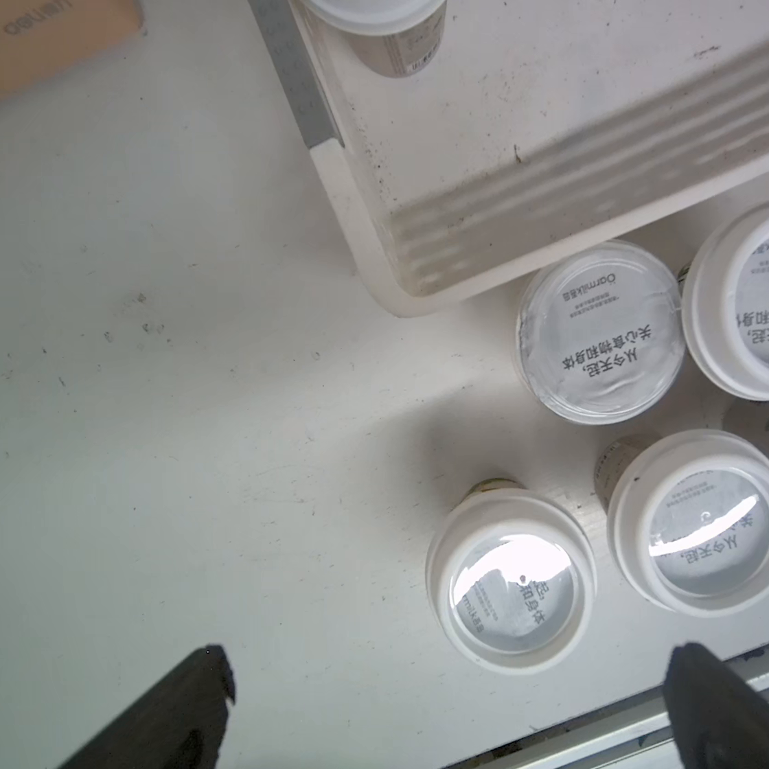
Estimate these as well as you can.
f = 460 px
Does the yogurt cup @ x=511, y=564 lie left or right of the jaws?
Right
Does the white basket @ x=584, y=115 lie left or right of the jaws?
Right
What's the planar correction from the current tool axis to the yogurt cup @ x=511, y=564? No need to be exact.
2 cm right, 5 cm down
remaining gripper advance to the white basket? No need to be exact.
21 cm
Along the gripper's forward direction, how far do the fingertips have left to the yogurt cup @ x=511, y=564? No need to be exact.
7 cm
